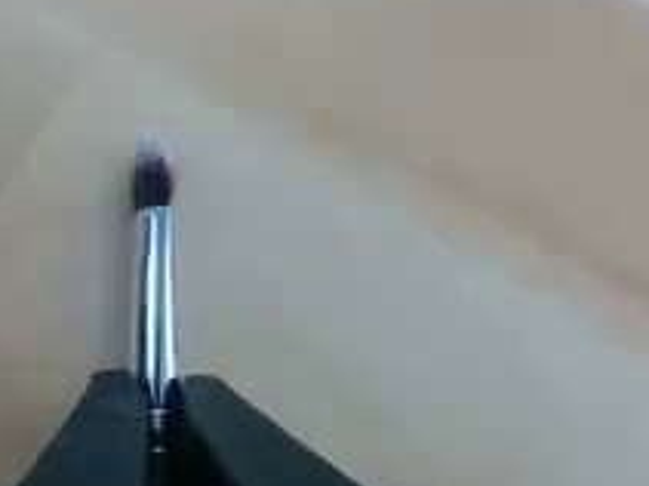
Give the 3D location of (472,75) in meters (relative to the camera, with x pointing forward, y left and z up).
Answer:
(0.115, -0.015, 0.018)

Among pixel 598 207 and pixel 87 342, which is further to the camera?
pixel 598 207

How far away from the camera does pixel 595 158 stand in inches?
4.62

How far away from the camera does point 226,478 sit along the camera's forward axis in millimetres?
81

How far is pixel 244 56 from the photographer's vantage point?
0.353 feet

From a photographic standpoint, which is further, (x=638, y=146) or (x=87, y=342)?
(x=638, y=146)

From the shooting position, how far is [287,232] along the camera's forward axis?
0.105 m

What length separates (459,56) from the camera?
115mm

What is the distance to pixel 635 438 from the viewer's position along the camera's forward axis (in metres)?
0.112

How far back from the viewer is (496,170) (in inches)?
4.47

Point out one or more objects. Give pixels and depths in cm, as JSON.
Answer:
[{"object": "thin brush", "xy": [152, 284], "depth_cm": 9.8}]

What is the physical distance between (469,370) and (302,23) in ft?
0.132

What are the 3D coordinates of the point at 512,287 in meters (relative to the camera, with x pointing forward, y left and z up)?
(0.111, -0.018, -0.005)

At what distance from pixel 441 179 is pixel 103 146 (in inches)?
1.41

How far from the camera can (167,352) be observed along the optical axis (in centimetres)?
9.7

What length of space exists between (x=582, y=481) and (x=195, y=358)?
4.1 centimetres
